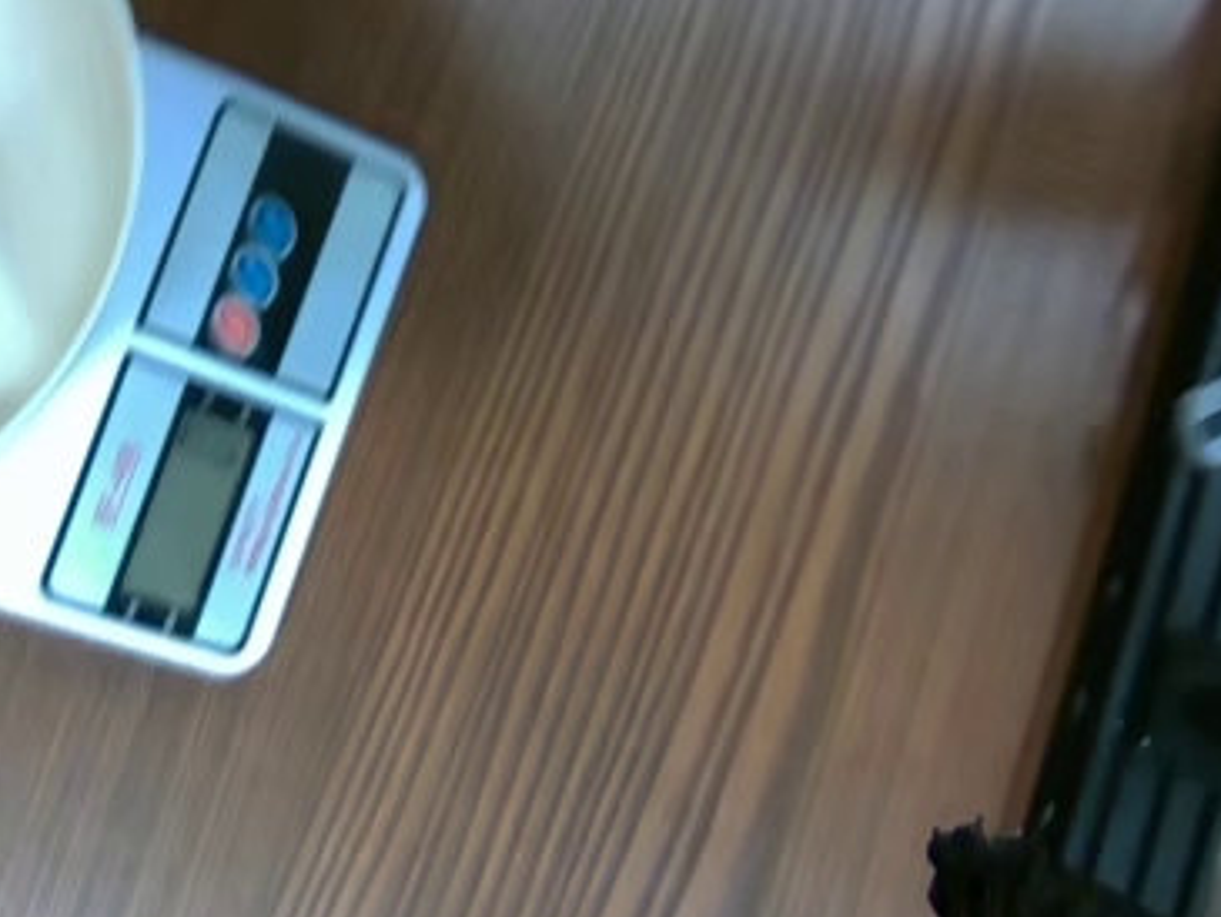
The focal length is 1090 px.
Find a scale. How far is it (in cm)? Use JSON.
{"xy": [125, 527], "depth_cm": 28.4}
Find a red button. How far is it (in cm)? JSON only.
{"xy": [235, 322], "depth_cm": 29.2}
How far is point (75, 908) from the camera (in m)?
0.300
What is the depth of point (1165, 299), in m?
0.378
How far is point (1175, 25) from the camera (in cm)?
38.0
